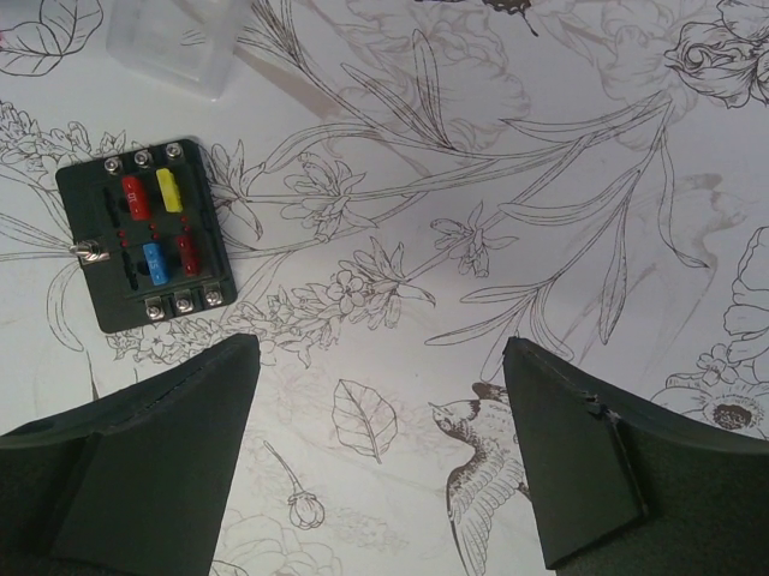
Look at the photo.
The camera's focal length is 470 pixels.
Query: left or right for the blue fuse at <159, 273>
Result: left
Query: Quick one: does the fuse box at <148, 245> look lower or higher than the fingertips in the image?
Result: higher
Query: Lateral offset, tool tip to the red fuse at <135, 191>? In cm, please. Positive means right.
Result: -10.7
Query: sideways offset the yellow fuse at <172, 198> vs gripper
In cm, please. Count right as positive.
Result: -9.1
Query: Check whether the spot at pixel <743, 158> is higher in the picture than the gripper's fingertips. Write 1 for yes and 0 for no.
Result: 1
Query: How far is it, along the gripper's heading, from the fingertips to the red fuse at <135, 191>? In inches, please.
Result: 3.4
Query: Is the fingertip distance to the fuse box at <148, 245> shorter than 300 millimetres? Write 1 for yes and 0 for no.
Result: 1
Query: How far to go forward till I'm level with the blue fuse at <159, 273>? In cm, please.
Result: 6.1
